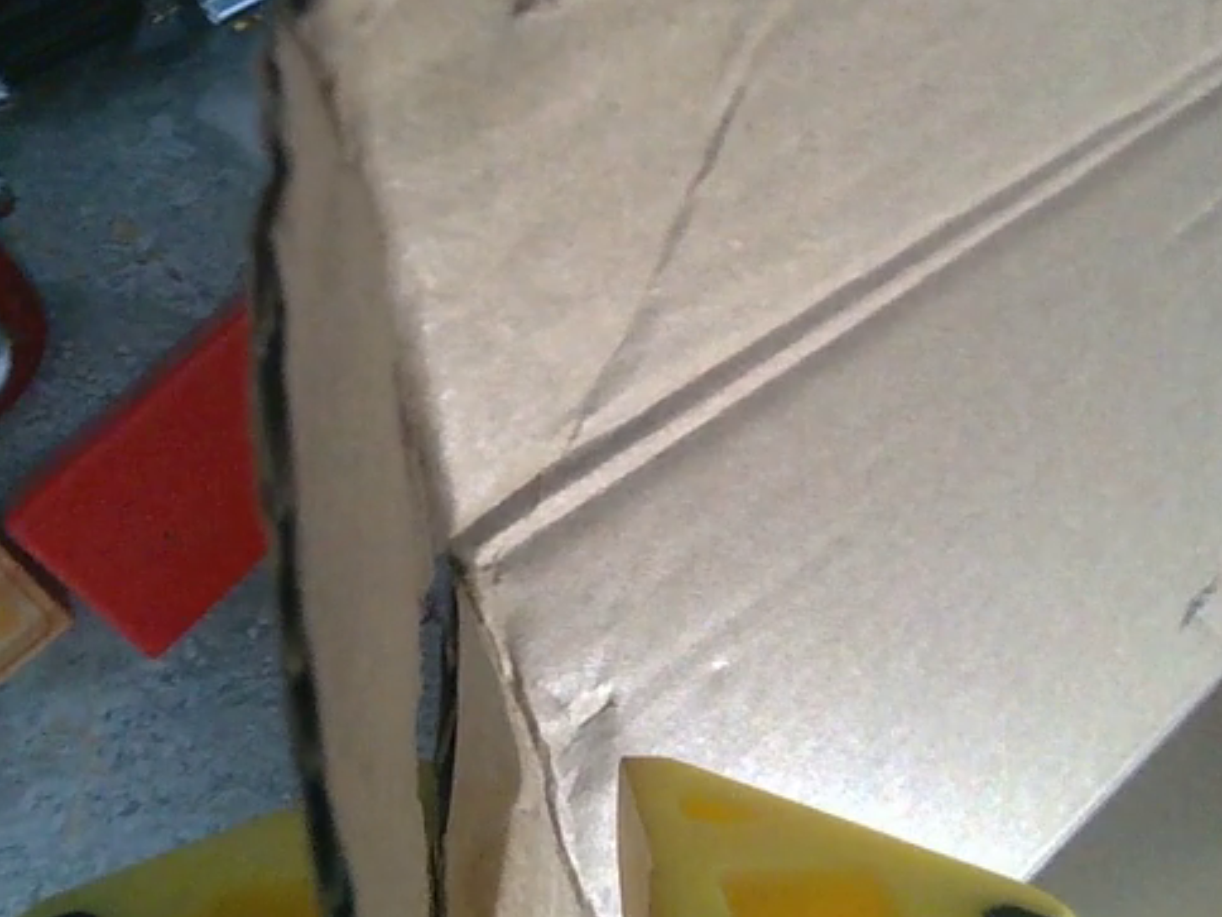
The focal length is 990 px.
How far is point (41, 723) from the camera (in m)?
0.164
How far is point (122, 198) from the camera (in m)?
0.163
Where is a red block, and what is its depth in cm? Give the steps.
Position in the image: (142, 516)
Edges: (114, 410), (256, 561)
Span in the image = sqrt((256 - 114)**2 + (561 - 410)**2) = 207 px
True span ~ 3.0 cm
Depth = focal length * true span / span in the image = 990 * 3.0 / 207 = 14.3 cm
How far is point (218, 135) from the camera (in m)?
0.169
